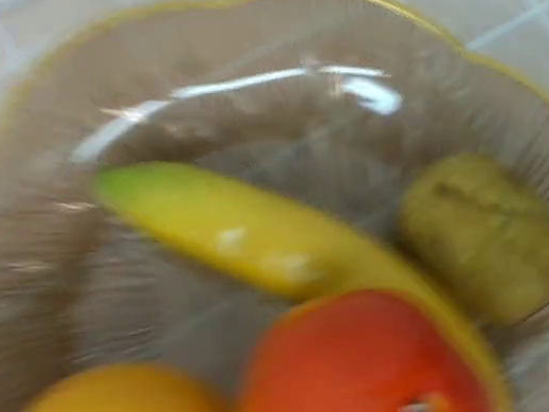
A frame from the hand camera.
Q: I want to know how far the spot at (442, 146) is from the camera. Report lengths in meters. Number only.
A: 0.353
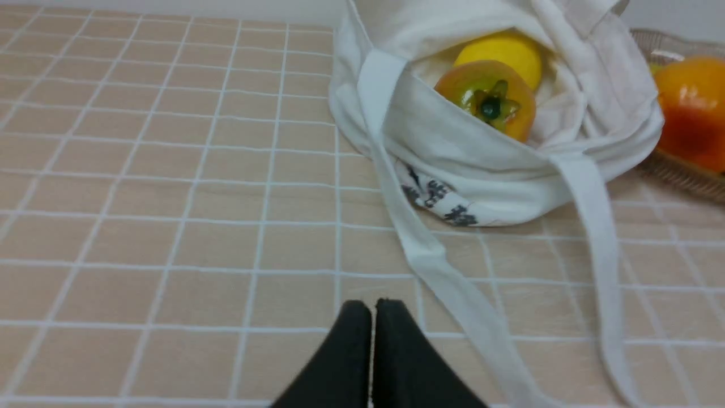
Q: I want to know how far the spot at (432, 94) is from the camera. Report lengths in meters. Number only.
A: 0.295
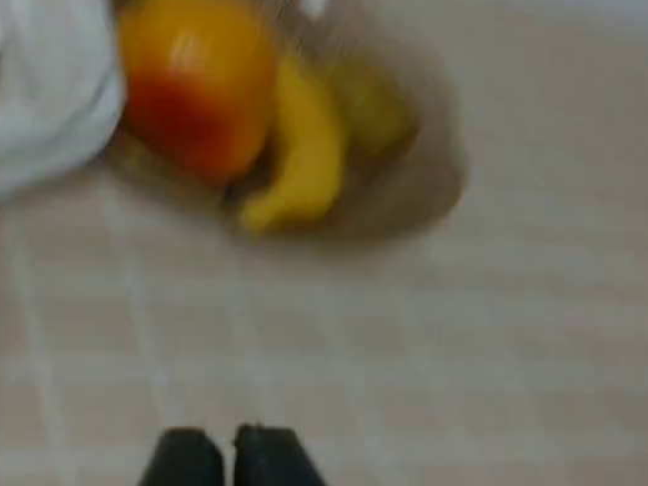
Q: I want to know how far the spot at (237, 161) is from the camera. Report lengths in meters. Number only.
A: 0.480
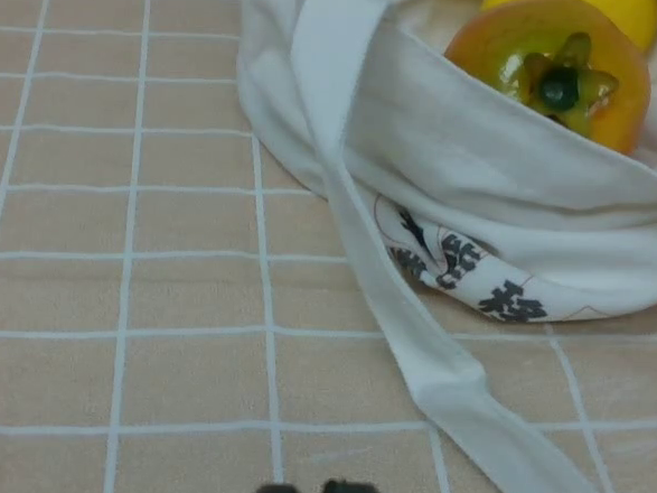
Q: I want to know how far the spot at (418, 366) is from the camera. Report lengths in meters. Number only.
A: 0.295
